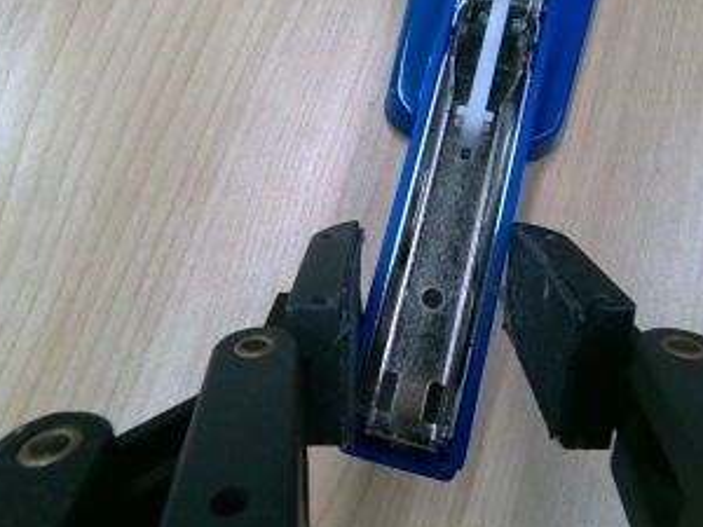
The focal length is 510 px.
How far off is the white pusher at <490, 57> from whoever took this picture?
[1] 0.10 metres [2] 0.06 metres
1

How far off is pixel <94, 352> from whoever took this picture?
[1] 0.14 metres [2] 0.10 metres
1

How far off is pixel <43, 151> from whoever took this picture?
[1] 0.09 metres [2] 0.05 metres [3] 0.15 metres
3

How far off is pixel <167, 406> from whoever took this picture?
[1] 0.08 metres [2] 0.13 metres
2

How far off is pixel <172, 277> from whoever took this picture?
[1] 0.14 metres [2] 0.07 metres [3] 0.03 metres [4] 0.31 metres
1

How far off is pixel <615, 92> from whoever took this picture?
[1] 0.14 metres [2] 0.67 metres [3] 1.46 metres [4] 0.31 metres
1

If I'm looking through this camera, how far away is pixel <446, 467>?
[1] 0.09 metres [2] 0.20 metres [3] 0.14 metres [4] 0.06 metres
1

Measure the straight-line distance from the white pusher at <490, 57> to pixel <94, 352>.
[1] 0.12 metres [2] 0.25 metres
1

